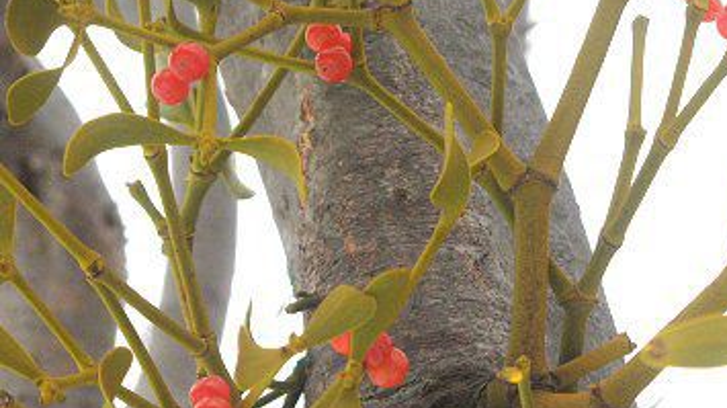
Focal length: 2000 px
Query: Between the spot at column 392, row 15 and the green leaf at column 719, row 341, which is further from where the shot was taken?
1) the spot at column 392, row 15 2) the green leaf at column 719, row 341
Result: 1) the spot at column 392, row 15
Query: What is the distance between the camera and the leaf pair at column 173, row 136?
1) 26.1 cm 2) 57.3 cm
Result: 2) 57.3 cm
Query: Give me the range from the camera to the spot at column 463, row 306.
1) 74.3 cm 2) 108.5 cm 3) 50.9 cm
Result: 1) 74.3 cm
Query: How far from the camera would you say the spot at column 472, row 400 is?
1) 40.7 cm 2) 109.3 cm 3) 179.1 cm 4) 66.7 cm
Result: 4) 66.7 cm
